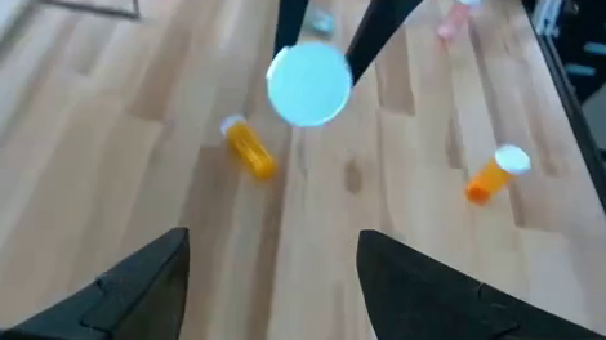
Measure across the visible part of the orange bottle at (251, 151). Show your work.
Actual span ≈ 7.1 cm
Edge pixels: (227, 118), (271, 177)
Span in the image = √((271 − 227)² + (177 − 118)²) = 74 px
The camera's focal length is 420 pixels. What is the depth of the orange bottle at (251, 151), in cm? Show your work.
Distance from the camera = focal length × actual span ÷ span in the image = 420 × 7.1 ÷ 74 = 40.3 cm
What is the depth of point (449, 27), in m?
0.54
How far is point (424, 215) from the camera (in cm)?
39.4
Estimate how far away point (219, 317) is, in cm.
32.8
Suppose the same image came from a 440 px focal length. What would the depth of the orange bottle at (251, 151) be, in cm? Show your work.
Distance from the camera = focal length × actual span ÷ span in the image = 440 × 7.1 ÷ 74 = 42.2 cm
